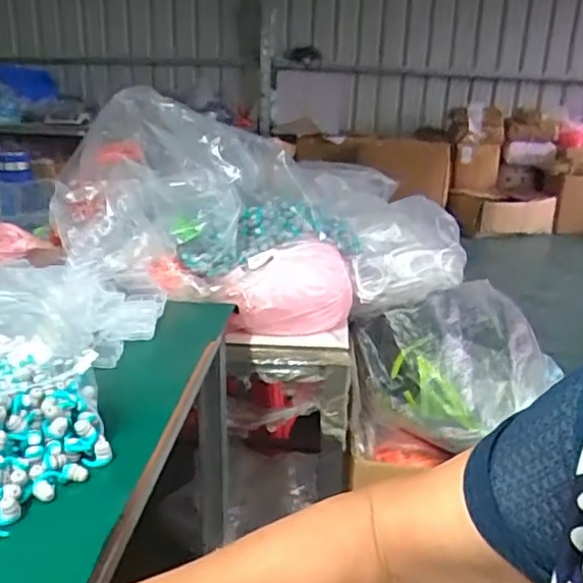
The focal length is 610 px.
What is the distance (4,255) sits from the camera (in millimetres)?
964

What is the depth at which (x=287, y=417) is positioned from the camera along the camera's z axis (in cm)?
100.6

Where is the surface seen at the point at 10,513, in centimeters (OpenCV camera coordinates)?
(-20.5, 16.2, 44.9)

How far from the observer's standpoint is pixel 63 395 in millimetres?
559

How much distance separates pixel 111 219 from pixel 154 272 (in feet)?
0.326

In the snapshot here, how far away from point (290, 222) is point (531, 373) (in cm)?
49.8

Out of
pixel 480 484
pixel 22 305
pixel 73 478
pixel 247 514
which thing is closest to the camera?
pixel 480 484

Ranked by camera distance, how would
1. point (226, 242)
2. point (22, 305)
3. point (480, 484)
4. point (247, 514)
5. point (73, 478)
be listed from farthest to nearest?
point (247, 514) → point (226, 242) → point (22, 305) → point (73, 478) → point (480, 484)

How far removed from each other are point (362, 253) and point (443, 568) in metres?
0.778

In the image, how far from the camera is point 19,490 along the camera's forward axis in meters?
0.461

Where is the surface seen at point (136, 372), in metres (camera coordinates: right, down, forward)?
(-0.184, 0.096, 0.728)

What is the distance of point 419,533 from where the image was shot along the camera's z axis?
0.362 metres

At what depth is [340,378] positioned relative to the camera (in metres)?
0.962

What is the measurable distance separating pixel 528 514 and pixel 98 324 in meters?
0.560

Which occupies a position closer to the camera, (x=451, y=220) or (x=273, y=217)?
(x=273, y=217)

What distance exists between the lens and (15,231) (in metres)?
0.985

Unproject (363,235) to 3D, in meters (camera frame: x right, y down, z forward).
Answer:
(0.131, -0.102, 1.124)

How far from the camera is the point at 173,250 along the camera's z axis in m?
0.909

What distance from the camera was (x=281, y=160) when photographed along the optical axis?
1.077m

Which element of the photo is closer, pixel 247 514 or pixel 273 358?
pixel 273 358

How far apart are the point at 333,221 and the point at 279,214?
0.371 feet

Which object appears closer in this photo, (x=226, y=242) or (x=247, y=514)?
(x=226, y=242)

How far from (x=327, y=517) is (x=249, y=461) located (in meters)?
0.887
